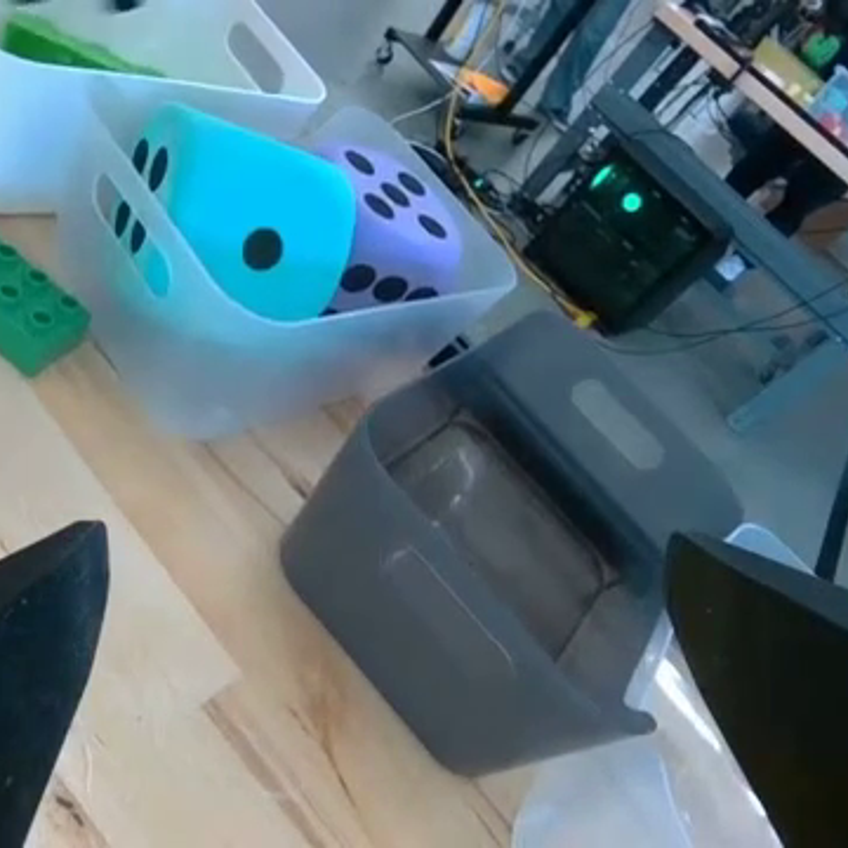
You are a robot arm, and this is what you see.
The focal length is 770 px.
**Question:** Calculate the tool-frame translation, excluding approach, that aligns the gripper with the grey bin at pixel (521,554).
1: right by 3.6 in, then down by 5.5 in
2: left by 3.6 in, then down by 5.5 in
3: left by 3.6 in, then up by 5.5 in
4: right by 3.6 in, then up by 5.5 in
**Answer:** 1

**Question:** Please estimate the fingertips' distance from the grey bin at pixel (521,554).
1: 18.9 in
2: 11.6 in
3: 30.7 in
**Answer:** 2

